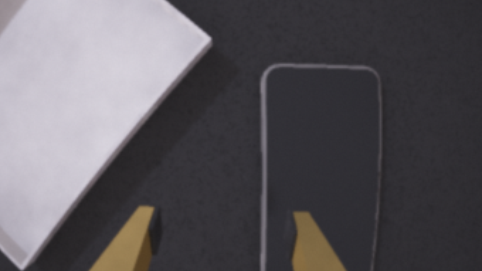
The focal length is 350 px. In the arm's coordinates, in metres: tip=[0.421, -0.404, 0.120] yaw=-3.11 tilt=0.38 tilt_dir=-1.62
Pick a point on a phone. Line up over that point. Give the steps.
Phone: at (319, 168)
Spot straight below the gripper: (222, 187)
Gap right in the image: about 0.058 m
Gap up in the image: about 0.014 m
Image right, in the arm's axes = (cos(yaw), sin(yaw)) = (cos(-3.11), sin(-3.11)) = (-1.000, -0.032)
Image up, in the arm's axes = (-sin(yaw), cos(yaw)) = (0.032, -1.000)
Move = gap right * image right + gap up * image up = 0.058 * (-1.000, -0.032) + 0.014 * (0.032, -1.000) = (-0.058, -0.016) m
Goal = tip + move = (0.421, -0.404) + (-0.058, -0.016) = (0.363, -0.420) m
Distance to move = sqrt((-0.058)^2 + (-0.016)^2) = 0.060 m
Lined up before the move (within 0.02 m)? 0.060 >= 0.02, so no
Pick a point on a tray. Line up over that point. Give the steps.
Tray: at (50, 87)
Spot straight below the gripper: (222, 187)
Gap right in the image: about -0.114 m
Gap up in the image: about 0.060 m
Image right, in the arm's axes = (cos(yaw), sin(yaw)) = (cos(-3.11), sin(-3.11)) = (-1.000, -0.032)
Image up, in the arm's axes = (-sin(yaw), cos(yaw)) = (0.032, -1.000)
Move = gap right * image right + gap up * image up = -0.114 * (-1.000, -0.032) + 0.060 * (0.032, -1.000) = (0.116, -0.056) m
Goal = tip + move = (0.421, -0.404) + (0.116, -0.056) = (0.537, -0.460) m
Distance to move = sqrt(0.116^2 + (-0.056)^2) = 0.129 m
Lined up before the move (within 0.02 m)? 0.129 >= 0.02, so no
